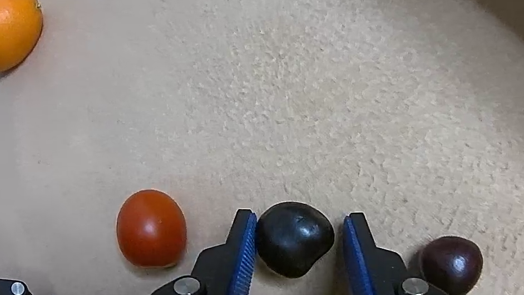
From where this photo was taken, how far away is the red tomato at (150, 227) (cm)? Just the number.
11.9
Would the dark chestnut at (293, 239) make it through a 4 centimetres-wide passage? Answer yes or no.
yes
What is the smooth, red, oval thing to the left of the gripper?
It looks like a small red tomato.
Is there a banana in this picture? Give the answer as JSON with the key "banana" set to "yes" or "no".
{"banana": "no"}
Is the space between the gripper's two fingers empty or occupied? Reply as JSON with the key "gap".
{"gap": "occupied"}
